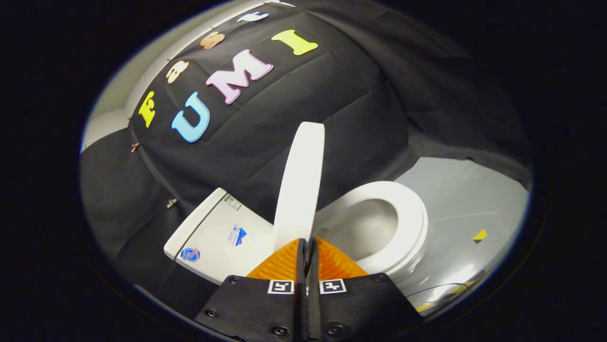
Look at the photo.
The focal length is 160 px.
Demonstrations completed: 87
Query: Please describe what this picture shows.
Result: A fisheye view shows a gripper with orange fingers in front of a white toilet, with colourful letters attached to a black cloth behind it.
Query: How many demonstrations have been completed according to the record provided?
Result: 87 demonstrations
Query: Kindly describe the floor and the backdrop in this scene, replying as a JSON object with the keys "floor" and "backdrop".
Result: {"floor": "smooth grey surface", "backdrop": "black cloth"}
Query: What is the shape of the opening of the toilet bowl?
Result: The opening of the bowl is oval.
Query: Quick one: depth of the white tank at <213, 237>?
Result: Looks like 0.319 m.
